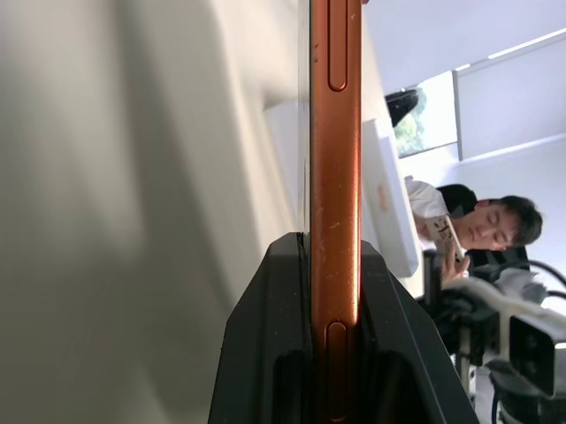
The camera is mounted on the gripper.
Along the viewing direction, how far away is the person at <478, 222>? Answer in millimeters.
1055
Along the viewing direction, how far away is the spot at pixel <152, 194>? Answer in millimeters.
106
Along the viewing direction, how far away is the phone at <334, 132>? Answer in millimeters.
63
Along the viewing direction, how far away is the spot at pixel <358, 328>? Answer in millimeters.
62
